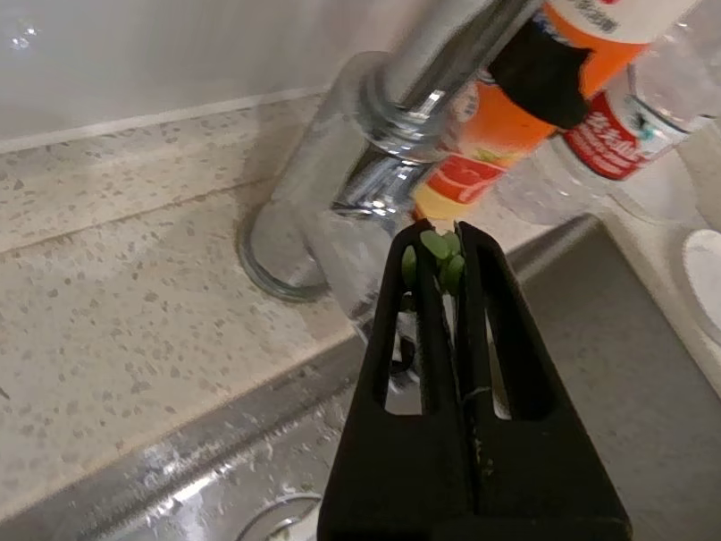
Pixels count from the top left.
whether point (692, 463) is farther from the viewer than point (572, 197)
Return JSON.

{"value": true}

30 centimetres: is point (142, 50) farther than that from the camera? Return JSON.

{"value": false}

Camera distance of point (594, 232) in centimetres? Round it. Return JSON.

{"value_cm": 42}

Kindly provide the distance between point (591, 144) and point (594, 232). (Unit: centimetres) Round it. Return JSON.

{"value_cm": 15}

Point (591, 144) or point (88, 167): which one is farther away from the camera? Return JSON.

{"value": "point (591, 144)"}

